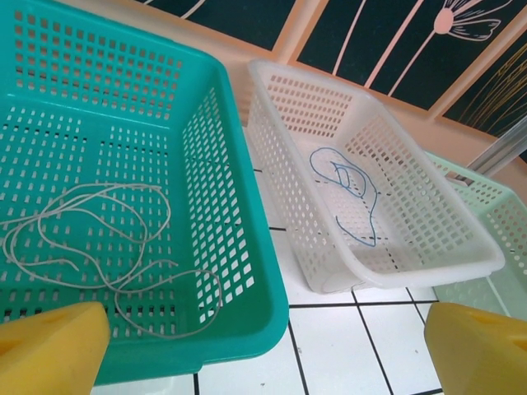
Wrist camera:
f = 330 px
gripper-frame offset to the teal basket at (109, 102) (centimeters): 18.8 to the left, then 0.4 up, then 33.1 forward
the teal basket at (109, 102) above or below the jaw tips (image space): above
